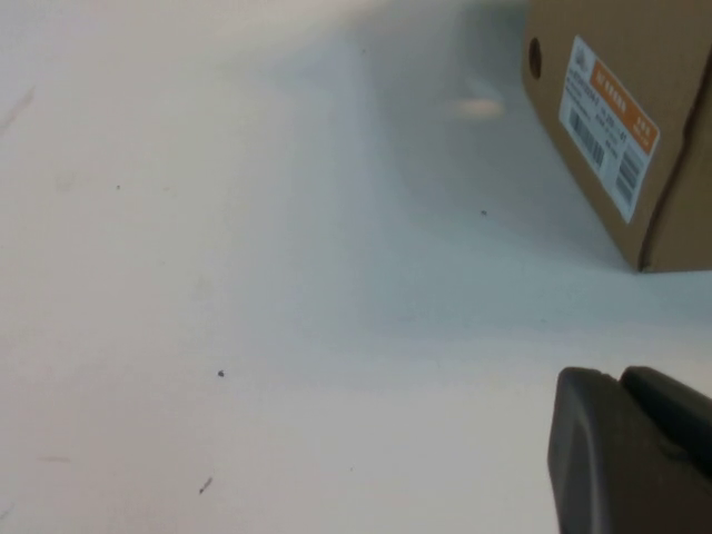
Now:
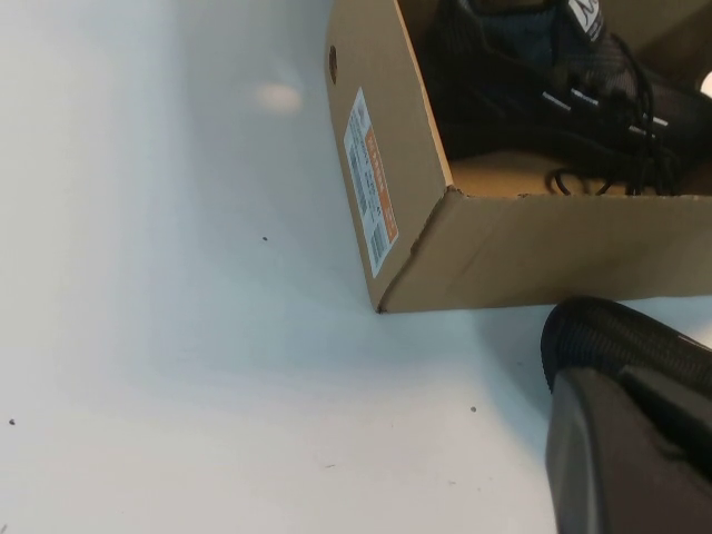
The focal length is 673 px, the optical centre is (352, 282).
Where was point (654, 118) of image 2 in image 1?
out of view
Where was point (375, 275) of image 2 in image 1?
[629, 218]
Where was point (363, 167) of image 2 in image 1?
[591, 113]
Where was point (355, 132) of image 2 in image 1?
[575, 89]
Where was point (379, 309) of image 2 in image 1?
[641, 263]
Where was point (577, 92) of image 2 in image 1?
out of view
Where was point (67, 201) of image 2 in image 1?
[272, 191]
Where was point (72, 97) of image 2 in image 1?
[276, 120]
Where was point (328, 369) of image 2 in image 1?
[587, 327]
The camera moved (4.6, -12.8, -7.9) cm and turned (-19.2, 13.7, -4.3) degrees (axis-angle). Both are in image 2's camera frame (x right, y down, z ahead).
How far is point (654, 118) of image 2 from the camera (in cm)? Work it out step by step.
Match in image 1: out of view, so can't triangulate
Estimated depth ≈ 46.5 cm
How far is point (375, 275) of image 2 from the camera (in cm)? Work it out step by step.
Match in image 1: (629, 218)
Lens distortion: small
Without the rotation = (629, 218) rotated by (19.2, -13.7, 4.3) degrees = (481, 2)
Parallax in y = 2 - 275 = -273 px
Pixels from centre = 2 - 282 = -280 px
Depth = (focal length × move down - pixels from centre × move ahead) / parallax = (673 × (-12.8) - (-280) × (-7.9)) / (-273) = (-8614.4 - 2212) / (-273) = -10826.4 / (-273) = 39.7 cm
